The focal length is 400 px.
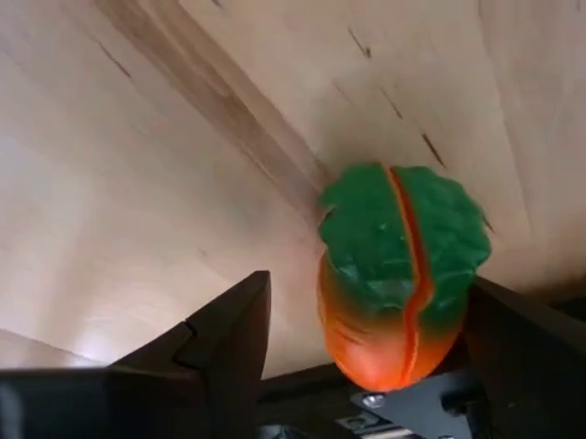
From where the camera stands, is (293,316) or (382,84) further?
(293,316)

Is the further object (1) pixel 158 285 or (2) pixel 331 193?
(1) pixel 158 285

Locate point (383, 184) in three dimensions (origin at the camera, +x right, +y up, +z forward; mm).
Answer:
(20, 8, 85)

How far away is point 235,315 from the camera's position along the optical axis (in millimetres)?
78

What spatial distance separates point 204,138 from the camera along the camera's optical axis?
90 mm

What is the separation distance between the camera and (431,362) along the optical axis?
0.090m

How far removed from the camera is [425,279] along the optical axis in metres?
0.080

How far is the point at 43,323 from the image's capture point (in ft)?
0.510

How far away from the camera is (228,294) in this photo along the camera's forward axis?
90 mm

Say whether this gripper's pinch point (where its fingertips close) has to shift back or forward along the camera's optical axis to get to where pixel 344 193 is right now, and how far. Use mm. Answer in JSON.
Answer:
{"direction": "back", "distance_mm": 18}

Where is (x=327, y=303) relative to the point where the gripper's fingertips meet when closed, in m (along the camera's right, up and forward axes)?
(-0.011, 0.001, -0.019)

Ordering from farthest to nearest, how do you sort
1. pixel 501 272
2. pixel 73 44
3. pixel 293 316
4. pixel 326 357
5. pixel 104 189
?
pixel 326 357 → pixel 293 316 → pixel 501 272 → pixel 104 189 → pixel 73 44

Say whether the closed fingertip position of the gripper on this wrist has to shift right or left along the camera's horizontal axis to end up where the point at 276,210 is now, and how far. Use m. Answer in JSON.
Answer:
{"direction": "left", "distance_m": 0.023}

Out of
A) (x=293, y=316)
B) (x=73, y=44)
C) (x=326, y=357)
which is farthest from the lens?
(x=326, y=357)

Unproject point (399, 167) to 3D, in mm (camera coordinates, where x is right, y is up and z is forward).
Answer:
(25, 12, 91)

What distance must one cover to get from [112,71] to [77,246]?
0.062 metres

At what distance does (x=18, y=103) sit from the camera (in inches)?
3.30

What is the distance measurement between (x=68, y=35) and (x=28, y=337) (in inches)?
5.40

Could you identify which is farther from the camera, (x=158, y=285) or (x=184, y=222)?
(x=158, y=285)

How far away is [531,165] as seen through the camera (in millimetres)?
96

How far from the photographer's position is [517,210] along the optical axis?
10.9cm

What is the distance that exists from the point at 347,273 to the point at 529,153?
0.184 feet

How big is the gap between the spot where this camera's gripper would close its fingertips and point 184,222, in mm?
52

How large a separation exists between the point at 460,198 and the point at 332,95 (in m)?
0.036

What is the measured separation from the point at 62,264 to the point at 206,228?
49 millimetres

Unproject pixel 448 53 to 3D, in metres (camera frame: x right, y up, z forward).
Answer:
(0.030, 0.032, 0.075)

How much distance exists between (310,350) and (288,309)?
0.041 meters
